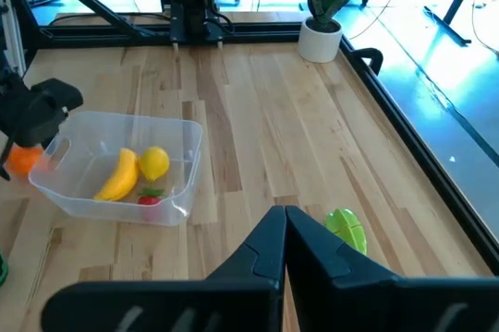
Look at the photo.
(1) With respect to the gripper, is the yellow lemon at [153, 162] located on the left or on the right? Reply in plain English.
Solution: Left, no doubt.
(2) Side offset from my fingertips to the banana at [118, 185]? Reply in plain English.
Solution: Close to 8.1 inches left.
(3) gripper pushed 22 inches where it points... still short of the banana at [118, 185]? Reply YES or NO.
Solution: NO
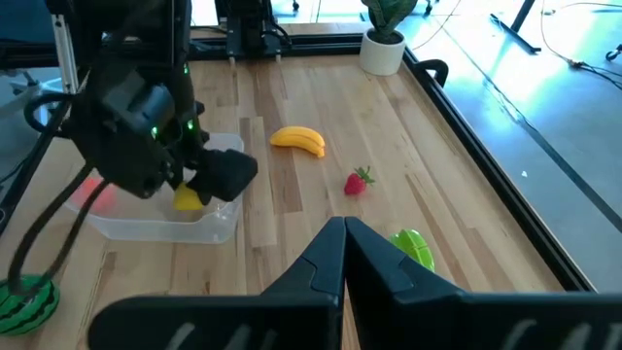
(4) With respect to the gripper, is the strawberry located on the left or on the right? Reply in plain English.
Solution: Right, no doubt.
(5) Side offset from my fingertips to the striped green watermelon at [26, 311]? Reply in plain English.
Solution: Close to 11.7 inches left.
(6) gripper pushed 10 inches where it points... still short of the strawberry? Reply YES or NO.
Solution: YES
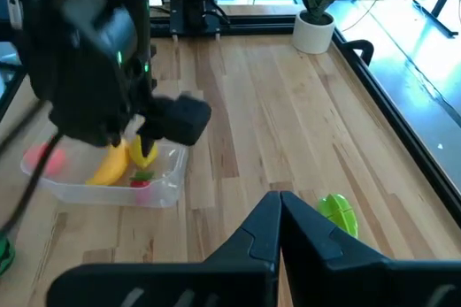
(7) With respect to the gripper, is the yellow banana at [111, 171] located on the left or on the right? Reply in plain English.
Solution: Left, no doubt.
(8) gripper pushed 7 inches where it points... still short of the yellow banana at [111, 171]? Reply YES or NO.
Solution: YES
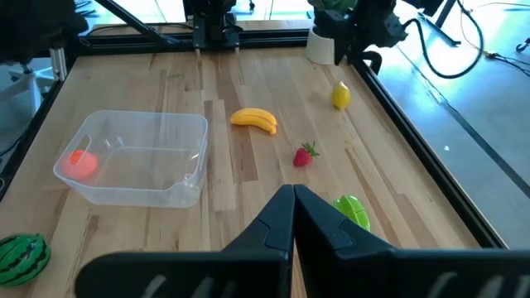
(9) With respect to the gripper, is the strawberry located on the left or on the right? Reply in plain English.
Solution: Right, no doubt.
(10) gripper pushed 25 inches where it points... still short of the strawberry? Reply YES or NO.
Solution: NO
